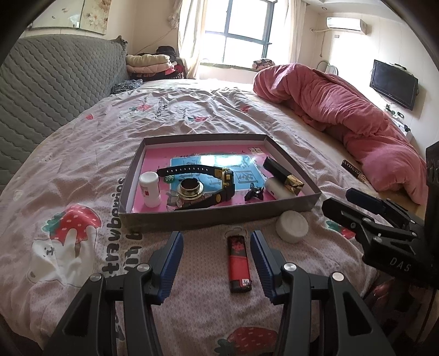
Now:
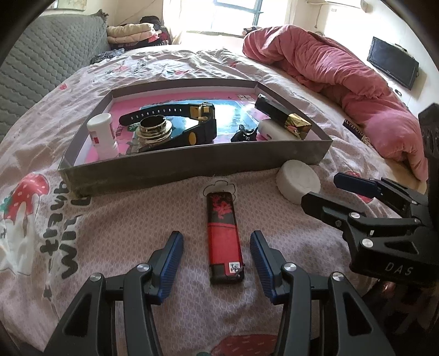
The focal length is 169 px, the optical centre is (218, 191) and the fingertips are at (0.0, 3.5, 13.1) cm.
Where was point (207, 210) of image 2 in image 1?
[228, 247]
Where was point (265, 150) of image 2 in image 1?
[269, 206]
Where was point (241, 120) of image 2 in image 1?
[252, 177]
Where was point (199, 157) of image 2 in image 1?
[223, 213]
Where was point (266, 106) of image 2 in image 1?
[271, 167]
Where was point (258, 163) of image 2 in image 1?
[263, 215]
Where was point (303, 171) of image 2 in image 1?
[295, 218]
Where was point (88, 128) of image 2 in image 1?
[141, 184]
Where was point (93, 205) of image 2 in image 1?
[145, 240]
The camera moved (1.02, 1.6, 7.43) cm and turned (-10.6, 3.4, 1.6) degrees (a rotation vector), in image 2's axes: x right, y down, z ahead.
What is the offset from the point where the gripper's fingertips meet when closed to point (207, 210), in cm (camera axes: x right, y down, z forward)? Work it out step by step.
Same point in image 1: (228, 247)
Lens distortion: small
With the camera's turn undone = (228, 247) rotated by (10.6, -3.4, -1.6) degrees = (219, 214)
Disparity in x = 219 − 207 = 12 px
Pixels from centre = 219 − 218 = 1 px
Depth = (focal length × move right − pixels from centre × move ahead) ÷ disparity = (169 × 1.02 − 1 × 7.43) ÷ 12 = (172.38 − 7.43) ÷ 12 = 164.95 ÷ 12 = 13.7 cm
Right of the camera = (x − centre x) × depth ÷ focal length = (207 − 218) × 13.7 ÷ 169 = -0.9 cm
Down from the camera = (y − centre y) × depth ÷ focal length = (210 − 191) × 13.7 ÷ 169 = 1.5 cm
From the fingertips = (right, down, depth) − fingertips = (-0.9, 1.5, 13.7) − (0.0, 3.5, 13.1) = (-0.9, -2.0, 0.6) cm
Between the fingers? maybe
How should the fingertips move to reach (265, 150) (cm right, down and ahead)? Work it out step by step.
Same point in image 1: (269, 206)
Lens distortion: too large to triangulate
Depth ≈ 14.9 cm
Right of the camera ≈ 4.4 cm
Down from the camera ≈ -3.8 cm
From the fingertips = (right, down, depth) − fingertips = (4.4, -3.8, 14.9) − (0.0, 3.5, 13.1) = (4.4, -7.3, 1.8) cm
Between the fingers? no
